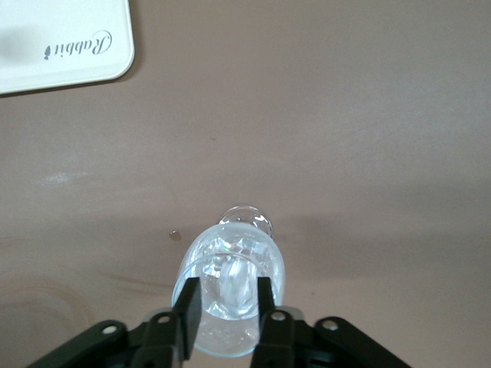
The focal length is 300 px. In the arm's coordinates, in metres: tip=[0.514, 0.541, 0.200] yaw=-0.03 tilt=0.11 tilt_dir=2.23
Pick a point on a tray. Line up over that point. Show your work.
Tray: at (46, 46)
Going straight down, the gripper lands at: (230, 283)
Error right in the image ≈ -0.249 m
Error up in the image ≈ 0.231 m
Image right, in the arm's axes = (cos(yaw), sin(yaw)) = (cos(-0.03), sin(-0.03)) = (1.000, -0.030)
Image up, in the arm's axes = (-sin(yaw), cos(yaw)) = (0.030, 1.000)
Move = error right × image right + error up × image up = -0.249 × (1.000, -0.030) + 0.231 × (0.030, 1.000) = (-0.242, 0.238) m
Target = tip + move = (0.514, 0.541) + (-0.242, 0.238) = (0.272, 0.779) m
Distance to move = √((-0.242)² + 0.238²) = 0.339 m
Already lined up (within 0.02 m)? 0.339 ≥ 0.02, so no
